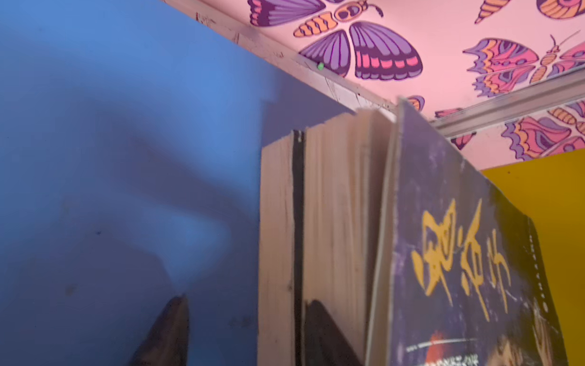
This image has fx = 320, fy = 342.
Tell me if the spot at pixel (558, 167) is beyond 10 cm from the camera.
yes
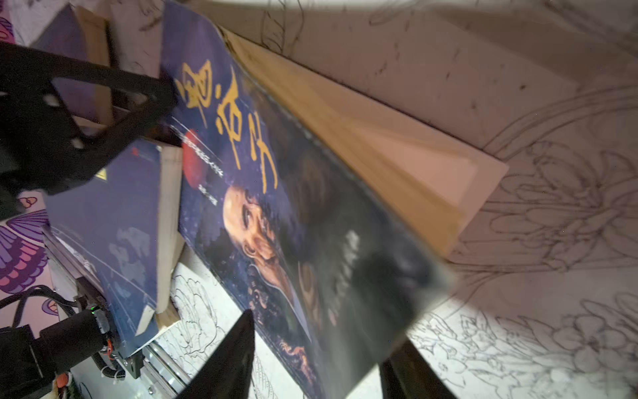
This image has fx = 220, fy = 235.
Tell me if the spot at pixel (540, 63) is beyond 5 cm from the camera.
yes
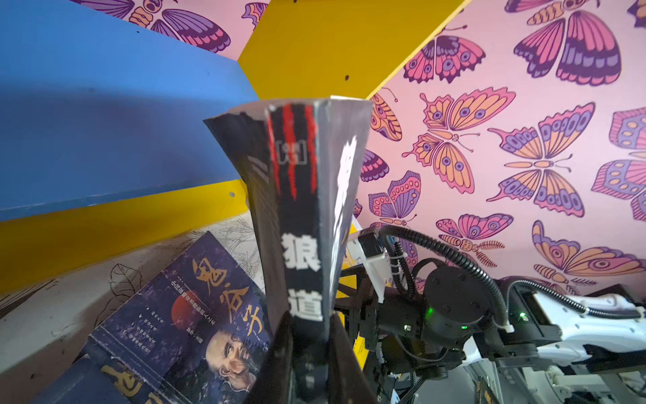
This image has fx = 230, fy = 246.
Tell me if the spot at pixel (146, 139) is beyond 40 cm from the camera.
no
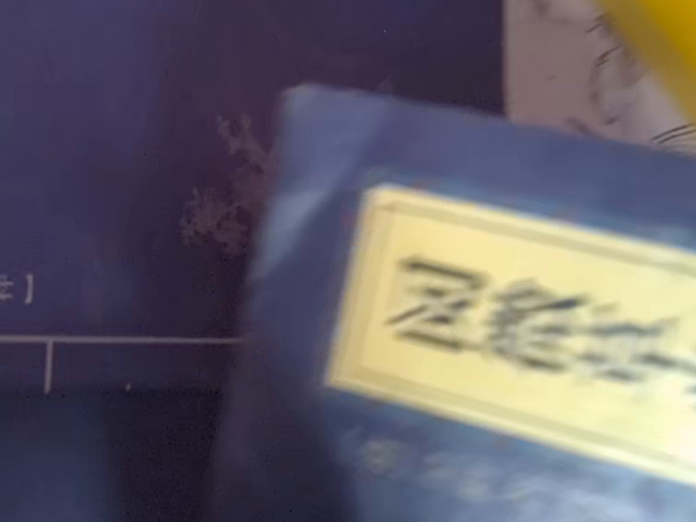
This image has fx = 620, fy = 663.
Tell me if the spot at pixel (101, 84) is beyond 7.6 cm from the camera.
yes
